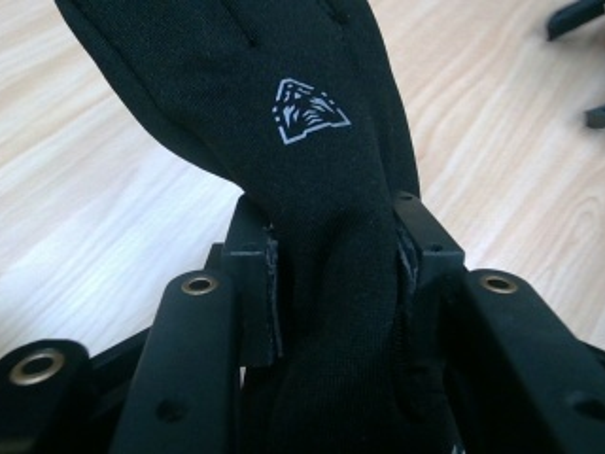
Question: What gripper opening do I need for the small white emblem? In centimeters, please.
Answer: 1.4 centimeters

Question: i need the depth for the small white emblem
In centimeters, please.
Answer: 9.4 centimeters

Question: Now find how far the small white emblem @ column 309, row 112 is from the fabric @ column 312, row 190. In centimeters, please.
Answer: 1.8 centimeters

